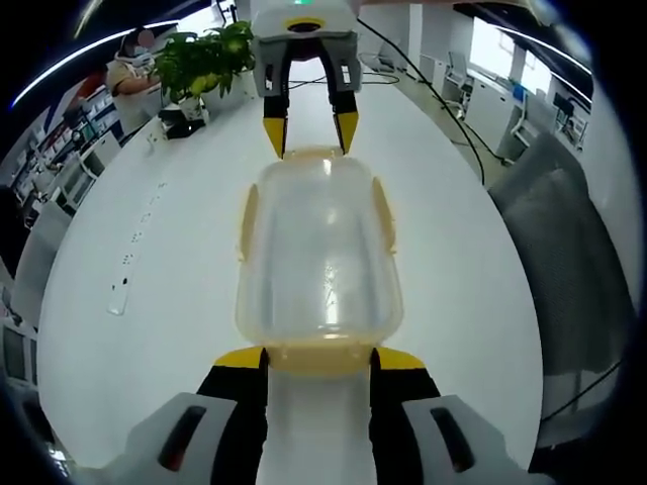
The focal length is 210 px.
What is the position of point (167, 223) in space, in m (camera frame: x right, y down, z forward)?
(-0.238, -0.042, 0.271)

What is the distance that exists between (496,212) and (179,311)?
1.528 ft

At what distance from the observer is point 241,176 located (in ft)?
1.013

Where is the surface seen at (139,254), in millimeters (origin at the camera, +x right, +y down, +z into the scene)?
(-283, 5, 247)

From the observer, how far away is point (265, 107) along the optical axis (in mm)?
163

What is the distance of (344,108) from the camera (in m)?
0.169

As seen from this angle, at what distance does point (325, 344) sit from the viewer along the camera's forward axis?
0.359ft

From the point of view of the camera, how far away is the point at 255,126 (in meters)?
0.404

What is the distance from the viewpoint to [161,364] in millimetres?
167

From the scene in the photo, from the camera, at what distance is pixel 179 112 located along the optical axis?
46.1cm

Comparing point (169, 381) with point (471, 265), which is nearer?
point (169, 381)

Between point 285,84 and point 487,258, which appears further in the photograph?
point 487,258

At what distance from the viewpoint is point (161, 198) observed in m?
0.307

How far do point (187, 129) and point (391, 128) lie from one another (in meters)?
0.534

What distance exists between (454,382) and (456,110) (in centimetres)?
375.0

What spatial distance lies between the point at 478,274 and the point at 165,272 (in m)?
0.393

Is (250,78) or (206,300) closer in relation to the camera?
(206,300)

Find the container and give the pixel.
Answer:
(321, 253)
